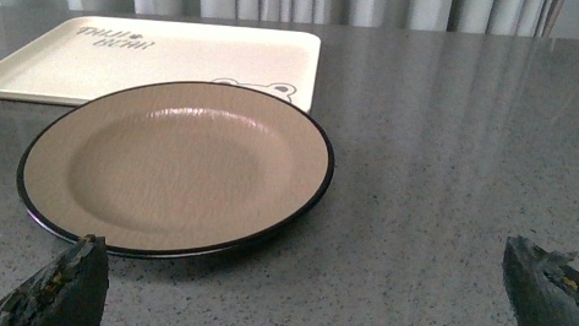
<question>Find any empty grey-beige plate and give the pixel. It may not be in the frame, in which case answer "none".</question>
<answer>(176,164)</answer>
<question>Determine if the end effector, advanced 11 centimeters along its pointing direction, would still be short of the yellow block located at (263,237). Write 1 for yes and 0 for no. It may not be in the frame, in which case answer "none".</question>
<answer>none</answer>
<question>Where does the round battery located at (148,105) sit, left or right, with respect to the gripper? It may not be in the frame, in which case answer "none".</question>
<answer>none</answer>
